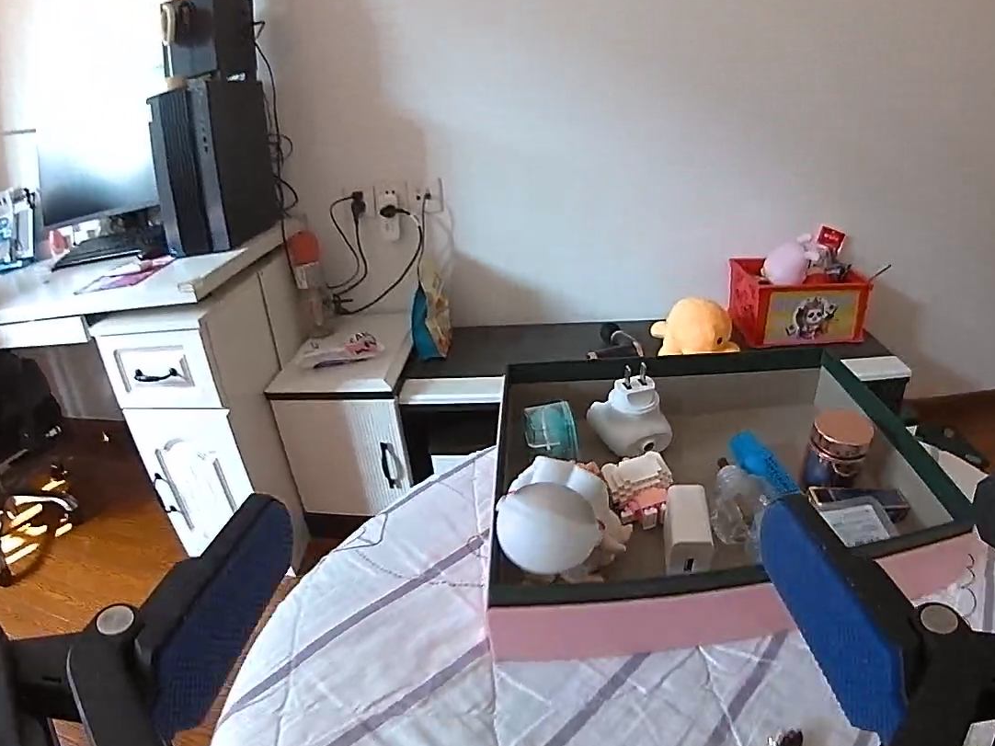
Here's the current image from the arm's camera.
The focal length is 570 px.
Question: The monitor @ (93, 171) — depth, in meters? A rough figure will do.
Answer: Depth: 1.18 m.

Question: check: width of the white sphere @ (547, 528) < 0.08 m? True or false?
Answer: True

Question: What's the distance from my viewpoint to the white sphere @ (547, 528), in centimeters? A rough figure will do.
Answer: Close to 25 cm.

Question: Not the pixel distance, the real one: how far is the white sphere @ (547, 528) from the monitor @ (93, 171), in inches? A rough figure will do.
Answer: approx 63 in

